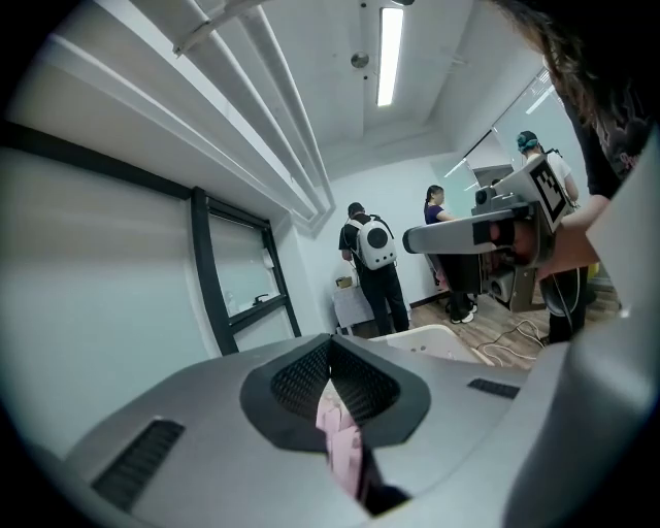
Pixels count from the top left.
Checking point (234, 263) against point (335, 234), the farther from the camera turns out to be point (335, 234).
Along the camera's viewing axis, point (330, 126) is two hundred eleven centimetres out.
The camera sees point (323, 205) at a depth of two hundred thirty-four centimetres.
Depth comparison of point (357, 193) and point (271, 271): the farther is point (357, 193).
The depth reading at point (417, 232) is thirteen centimetres.
